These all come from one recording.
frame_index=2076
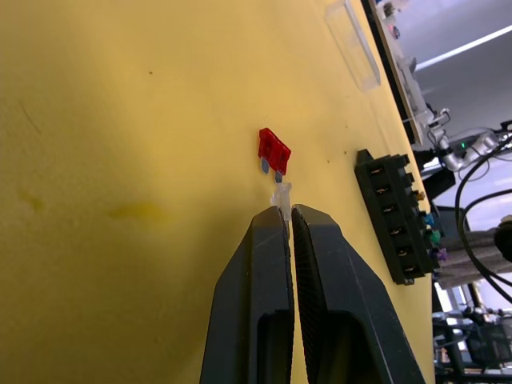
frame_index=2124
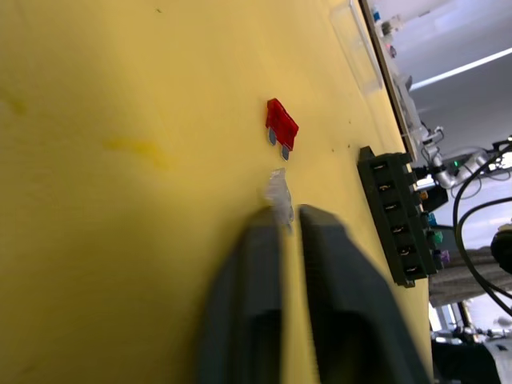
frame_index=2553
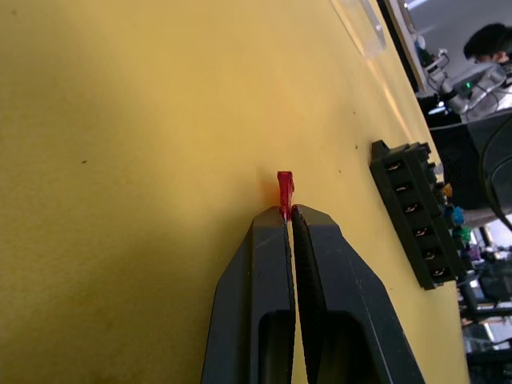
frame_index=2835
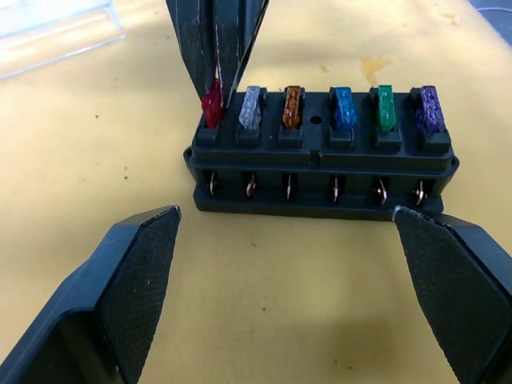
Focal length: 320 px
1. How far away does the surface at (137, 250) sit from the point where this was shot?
About 6.9 cm
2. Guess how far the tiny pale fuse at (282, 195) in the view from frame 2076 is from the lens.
About 11.0 cm
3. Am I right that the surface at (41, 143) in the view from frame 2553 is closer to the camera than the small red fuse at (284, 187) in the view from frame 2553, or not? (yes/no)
Yes
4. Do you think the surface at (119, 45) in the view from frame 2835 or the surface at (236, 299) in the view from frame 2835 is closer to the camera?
The surface at (236, 299) in the view from frame 2835
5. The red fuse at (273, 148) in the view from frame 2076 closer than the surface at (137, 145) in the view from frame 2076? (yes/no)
No
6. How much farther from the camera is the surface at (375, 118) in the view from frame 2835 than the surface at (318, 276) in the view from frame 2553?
4.6 cm
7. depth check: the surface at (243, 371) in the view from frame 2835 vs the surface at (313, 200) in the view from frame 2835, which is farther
The surface at (313, 200) in the view from frame 2835
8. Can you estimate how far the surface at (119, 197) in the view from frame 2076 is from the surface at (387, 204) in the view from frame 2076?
About 19.8 cm
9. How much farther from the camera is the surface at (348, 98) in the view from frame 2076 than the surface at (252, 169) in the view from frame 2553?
17.3 cm
